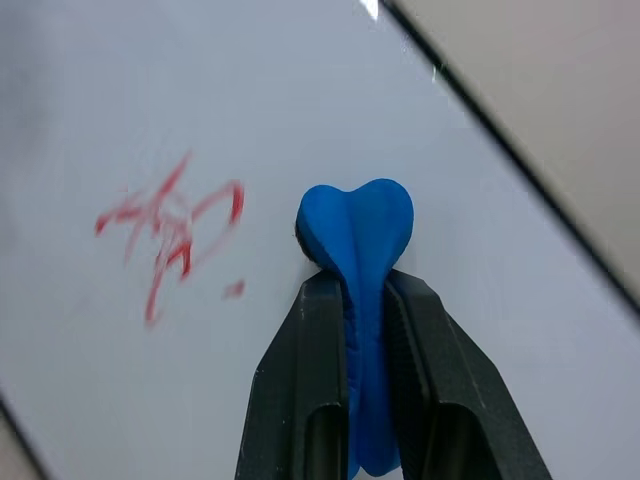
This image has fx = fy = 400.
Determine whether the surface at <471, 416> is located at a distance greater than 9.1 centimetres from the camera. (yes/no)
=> No.
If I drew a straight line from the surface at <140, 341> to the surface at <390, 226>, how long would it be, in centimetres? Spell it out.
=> Nine centimetres.
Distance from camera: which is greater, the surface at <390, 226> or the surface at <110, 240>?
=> The surface at <110, 240>.
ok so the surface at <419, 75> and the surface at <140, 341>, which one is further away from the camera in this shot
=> The surface at <140, 341>.
